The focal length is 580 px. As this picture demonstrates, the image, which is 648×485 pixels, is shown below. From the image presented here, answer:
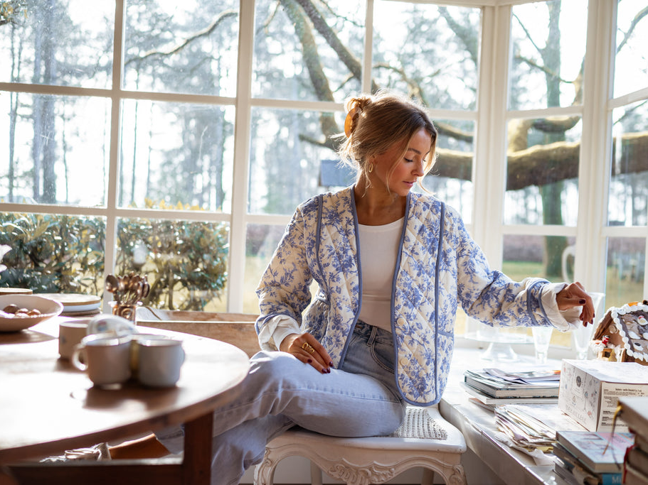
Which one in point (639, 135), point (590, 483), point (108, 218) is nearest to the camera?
point (590, 483)

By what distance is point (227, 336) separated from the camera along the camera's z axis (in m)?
2.27

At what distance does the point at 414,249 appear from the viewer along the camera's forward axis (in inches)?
71.2

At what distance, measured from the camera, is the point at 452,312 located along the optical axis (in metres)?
1.82

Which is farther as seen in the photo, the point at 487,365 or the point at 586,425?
the point at 487,365

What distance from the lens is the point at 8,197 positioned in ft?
9.11

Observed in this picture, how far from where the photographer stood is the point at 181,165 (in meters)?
2.80

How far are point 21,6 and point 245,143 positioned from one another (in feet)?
4.03

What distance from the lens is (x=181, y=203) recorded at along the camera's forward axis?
280 centimetres

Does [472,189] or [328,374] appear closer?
[328,374]

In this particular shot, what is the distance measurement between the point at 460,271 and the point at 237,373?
103 centimetres

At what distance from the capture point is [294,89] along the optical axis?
9.26 ft

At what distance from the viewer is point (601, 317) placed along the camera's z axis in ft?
8.26

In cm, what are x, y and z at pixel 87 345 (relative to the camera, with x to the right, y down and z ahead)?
(-38, 17, 94)

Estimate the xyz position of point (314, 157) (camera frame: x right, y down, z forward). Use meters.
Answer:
(-0.05, -0.41, 2.84)

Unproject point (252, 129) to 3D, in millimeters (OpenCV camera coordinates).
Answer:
(-343, -546, 2814)

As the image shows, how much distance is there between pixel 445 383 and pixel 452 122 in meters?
1.53

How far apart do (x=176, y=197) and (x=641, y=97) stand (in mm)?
2069

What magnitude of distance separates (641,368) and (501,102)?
1.58 m

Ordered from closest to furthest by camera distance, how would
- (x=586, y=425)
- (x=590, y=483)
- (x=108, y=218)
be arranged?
(x=590, y=483) < (x=586, y=425) < (x=108, y=218)

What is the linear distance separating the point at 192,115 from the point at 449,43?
130 centimetres

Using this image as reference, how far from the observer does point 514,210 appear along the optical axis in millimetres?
2813

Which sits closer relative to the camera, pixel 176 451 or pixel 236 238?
pixel 176 451
